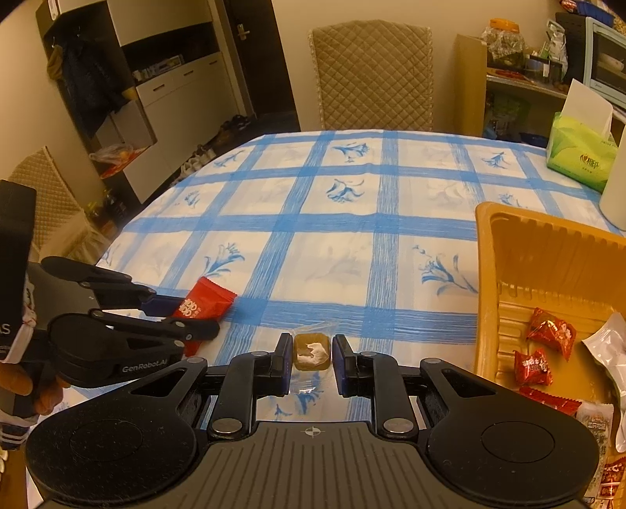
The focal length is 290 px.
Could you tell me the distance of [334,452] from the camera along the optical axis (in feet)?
0.163

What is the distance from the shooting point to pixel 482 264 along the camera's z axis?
0.540 feet

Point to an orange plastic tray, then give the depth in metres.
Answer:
(547, 251), 0.187 metres

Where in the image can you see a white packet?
(608, 347)

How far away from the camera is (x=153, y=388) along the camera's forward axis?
0.236 feet

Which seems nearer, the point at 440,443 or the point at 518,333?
the point at 440,443

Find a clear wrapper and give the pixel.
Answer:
(310, 349)

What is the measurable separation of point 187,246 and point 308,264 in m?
0.161

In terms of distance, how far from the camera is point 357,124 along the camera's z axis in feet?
3.286

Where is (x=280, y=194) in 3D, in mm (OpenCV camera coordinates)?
(-41, -99, 371)

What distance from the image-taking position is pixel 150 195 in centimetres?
192.5

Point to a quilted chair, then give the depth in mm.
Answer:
(372,74), 856 mm

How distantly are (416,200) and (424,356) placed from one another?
0.631ft

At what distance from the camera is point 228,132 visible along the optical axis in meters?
2.516

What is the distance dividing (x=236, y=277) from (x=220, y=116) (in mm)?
2811

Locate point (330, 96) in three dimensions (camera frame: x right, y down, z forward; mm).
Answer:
(68, -645, 944)

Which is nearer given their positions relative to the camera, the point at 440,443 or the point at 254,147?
the point at 440,443

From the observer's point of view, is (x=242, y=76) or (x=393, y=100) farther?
(x=242, y=76)

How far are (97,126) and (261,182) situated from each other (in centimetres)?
205.0

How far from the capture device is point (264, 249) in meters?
0.307

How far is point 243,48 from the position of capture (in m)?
2.322
